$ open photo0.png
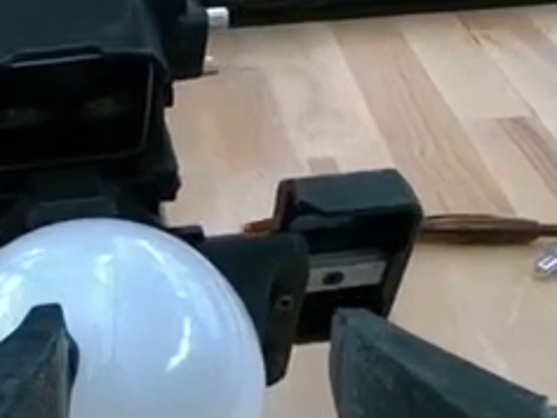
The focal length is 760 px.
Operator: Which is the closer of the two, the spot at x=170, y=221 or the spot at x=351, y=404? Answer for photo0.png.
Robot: The spot at x=351, y=404
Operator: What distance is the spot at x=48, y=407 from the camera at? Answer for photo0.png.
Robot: 84 millimeters
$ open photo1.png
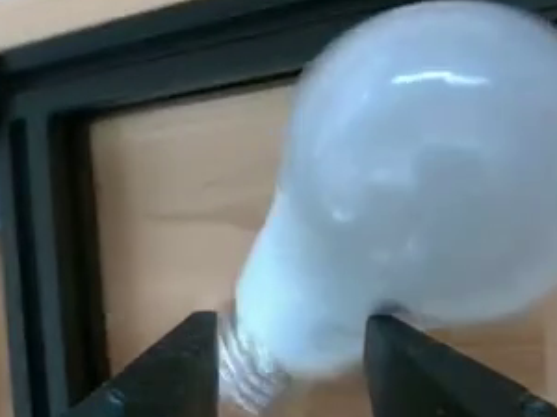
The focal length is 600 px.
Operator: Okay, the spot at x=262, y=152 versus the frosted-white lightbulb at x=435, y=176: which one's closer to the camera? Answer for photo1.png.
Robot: The frosted-white lightbulb at x=435, y=176
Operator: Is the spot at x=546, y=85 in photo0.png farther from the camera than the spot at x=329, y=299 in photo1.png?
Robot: Yes
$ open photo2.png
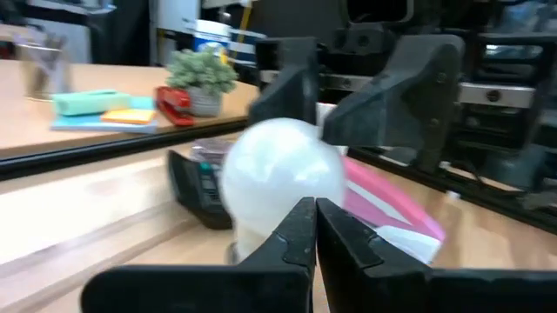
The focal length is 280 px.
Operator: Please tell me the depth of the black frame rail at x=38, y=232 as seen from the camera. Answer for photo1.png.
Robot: 152 millimeters
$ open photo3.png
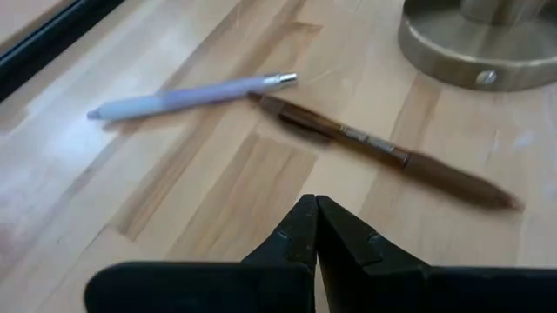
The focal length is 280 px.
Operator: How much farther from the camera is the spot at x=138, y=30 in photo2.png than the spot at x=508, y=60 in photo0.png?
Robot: 2745 millimeters
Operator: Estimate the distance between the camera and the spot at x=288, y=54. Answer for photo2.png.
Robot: 183 millimeters
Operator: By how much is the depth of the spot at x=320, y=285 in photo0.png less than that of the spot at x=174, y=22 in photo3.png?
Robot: 43 millimeters
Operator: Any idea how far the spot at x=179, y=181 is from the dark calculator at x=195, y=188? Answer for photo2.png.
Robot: 20 millimeters
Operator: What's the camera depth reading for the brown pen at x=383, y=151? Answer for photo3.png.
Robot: 137 millimeters
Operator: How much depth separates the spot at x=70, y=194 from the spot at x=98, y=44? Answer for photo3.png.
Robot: 85 millimeters
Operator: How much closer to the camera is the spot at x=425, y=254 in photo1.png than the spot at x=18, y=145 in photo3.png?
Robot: 103 millimeters
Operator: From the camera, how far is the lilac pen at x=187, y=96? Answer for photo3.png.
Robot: 182 millimeters
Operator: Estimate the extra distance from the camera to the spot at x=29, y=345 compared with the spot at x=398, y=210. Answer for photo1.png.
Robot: 50 millimeters
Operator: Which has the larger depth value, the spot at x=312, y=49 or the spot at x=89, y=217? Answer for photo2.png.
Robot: The spot at x=89, y=217
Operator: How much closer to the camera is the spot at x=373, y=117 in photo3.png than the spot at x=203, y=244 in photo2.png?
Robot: 110 millimeters
